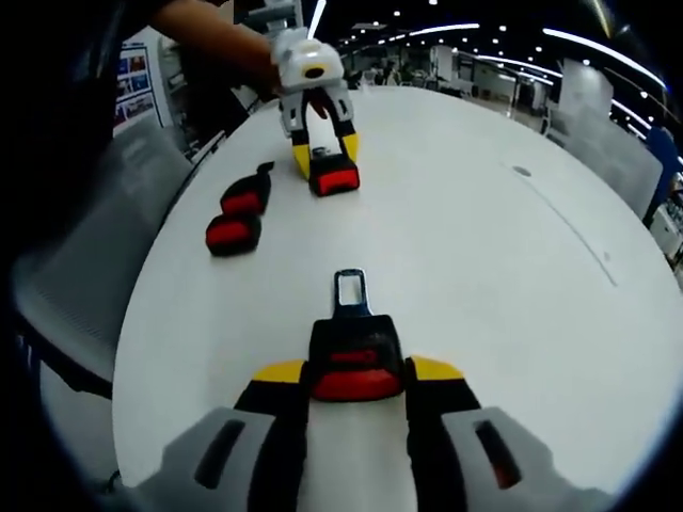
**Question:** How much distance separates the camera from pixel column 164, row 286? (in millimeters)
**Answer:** Around 177 millimeters.

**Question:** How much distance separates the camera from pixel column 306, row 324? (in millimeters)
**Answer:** Around 149 millimeters.

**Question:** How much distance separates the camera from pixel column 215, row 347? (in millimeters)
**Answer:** Around 137 millimeters.

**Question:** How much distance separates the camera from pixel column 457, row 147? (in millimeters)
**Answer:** Around 356 millimeters.

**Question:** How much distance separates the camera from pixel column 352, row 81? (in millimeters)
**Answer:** Around 1182 millimeters.

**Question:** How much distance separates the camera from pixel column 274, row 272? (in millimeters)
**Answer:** Around 181 millimeters.

